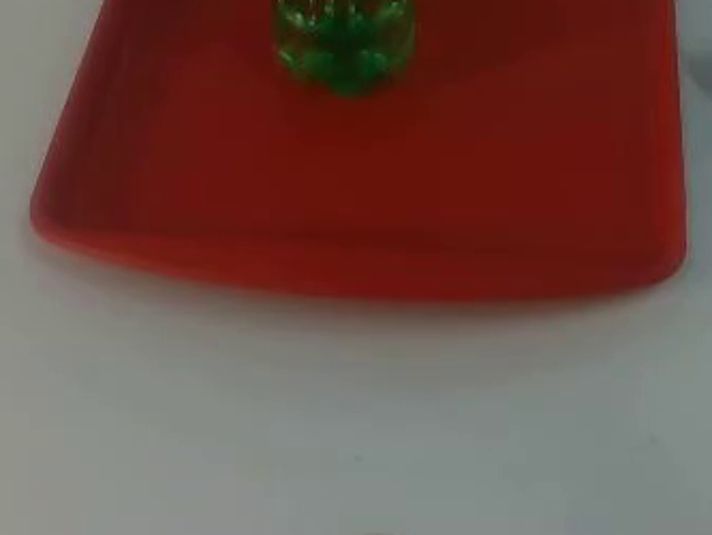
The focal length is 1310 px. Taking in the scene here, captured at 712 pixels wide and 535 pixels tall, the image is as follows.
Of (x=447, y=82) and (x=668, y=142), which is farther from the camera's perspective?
(x=447, y=82)

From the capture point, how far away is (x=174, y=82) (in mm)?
576

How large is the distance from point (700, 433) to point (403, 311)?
0.118 m

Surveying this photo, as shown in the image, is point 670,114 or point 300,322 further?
point 670,114

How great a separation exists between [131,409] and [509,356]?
0.450 feet

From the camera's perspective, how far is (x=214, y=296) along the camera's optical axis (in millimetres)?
503

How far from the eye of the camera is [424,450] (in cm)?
45.6

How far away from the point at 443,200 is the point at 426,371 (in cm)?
8.4

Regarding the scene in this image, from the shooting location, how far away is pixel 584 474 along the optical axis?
448mm

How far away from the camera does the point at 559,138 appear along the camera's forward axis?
0.550m

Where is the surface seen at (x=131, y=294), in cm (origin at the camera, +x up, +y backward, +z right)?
(-1.0, -50.5, -8.5)

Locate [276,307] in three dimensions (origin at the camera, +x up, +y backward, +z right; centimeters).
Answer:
(-1.5, -49.9, -3.0)

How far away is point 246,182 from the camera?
0.537 m

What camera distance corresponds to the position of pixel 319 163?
0.543 metres

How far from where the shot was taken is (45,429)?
0.467m

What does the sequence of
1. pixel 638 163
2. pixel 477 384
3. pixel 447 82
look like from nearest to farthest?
1. pixel 477 384
2. pixel 638 163
3. pixel 447 82

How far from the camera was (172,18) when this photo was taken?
601 millimetres

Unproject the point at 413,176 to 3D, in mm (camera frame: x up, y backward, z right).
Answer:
(37, -537, 24)

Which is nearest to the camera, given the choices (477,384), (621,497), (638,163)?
(621,497)

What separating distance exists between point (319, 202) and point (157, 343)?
8.9 centimetres

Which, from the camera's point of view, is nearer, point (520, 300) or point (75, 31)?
point (520, 300)

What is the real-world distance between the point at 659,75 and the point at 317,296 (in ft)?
0.612
